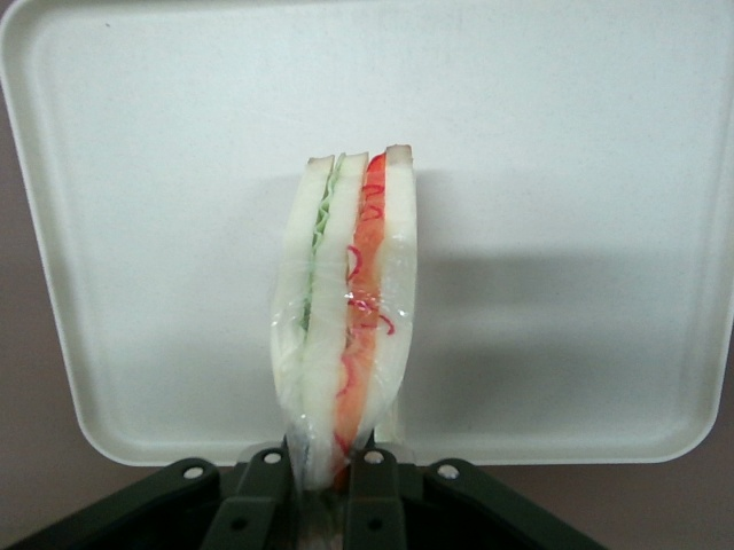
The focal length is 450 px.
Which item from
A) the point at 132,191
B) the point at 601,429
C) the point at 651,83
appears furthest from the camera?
the point at 601,429

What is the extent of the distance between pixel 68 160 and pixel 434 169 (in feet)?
0.663

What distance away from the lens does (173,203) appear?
0.249 meters

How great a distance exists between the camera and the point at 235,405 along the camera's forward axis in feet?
0.913

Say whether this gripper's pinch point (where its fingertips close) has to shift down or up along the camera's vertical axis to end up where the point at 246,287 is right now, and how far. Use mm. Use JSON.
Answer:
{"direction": "up", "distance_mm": 49}

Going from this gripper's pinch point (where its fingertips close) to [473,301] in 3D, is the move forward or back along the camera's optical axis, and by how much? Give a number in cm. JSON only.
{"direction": "forward", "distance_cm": 9.0}

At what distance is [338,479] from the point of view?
132 mm

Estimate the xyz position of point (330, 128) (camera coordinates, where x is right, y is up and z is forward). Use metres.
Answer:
(-0.021, 0.080, 0.235)

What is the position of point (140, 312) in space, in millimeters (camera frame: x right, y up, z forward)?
(-138, -19, 266)

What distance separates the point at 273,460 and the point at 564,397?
0.207 metres

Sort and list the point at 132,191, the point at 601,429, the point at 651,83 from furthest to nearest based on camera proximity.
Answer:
the point at 601,429
the point at 132,191
the point at 651,83

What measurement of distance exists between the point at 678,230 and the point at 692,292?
0.037 m

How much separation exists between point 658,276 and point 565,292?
0.167 ft

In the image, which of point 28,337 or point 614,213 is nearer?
point 614,213

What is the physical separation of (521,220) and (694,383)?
143 millimetres

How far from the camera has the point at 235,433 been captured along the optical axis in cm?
28.3

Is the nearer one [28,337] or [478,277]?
[478,277]

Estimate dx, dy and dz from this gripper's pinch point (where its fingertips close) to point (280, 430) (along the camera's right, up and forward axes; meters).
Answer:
(-0.045, -0.042, 0.118)

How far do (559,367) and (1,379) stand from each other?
348mm

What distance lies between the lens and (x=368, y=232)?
171mm

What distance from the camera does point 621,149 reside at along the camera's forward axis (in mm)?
230

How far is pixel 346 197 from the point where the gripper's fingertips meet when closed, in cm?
8.9

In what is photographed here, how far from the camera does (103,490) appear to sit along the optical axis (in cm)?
30.2

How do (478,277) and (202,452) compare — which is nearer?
(478,277)

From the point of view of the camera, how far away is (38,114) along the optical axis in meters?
0.240

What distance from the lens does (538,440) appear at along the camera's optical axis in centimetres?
27.3

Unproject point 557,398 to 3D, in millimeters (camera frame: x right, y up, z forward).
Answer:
(112, -70, 265)
